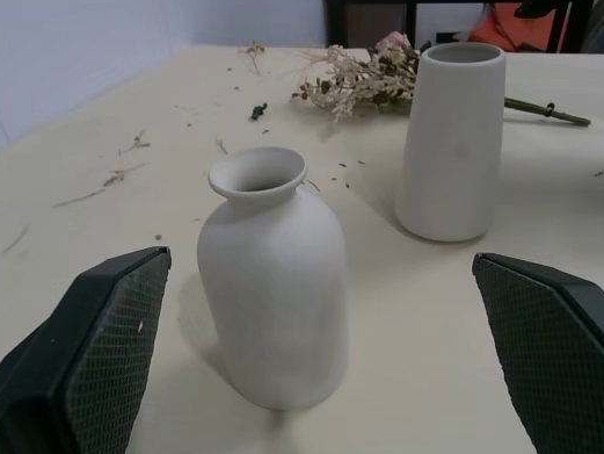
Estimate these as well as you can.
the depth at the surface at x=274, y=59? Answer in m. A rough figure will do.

0.83 meters, roughly.

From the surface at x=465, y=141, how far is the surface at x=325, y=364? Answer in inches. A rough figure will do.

Looks like 7 inches.

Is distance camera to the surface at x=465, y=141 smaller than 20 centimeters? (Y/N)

N

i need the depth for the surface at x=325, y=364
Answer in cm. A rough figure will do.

About 23 centimeters from the camera.

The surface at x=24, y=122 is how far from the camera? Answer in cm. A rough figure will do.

Looks like 61 centimeters.

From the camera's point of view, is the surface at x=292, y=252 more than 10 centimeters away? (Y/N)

Y

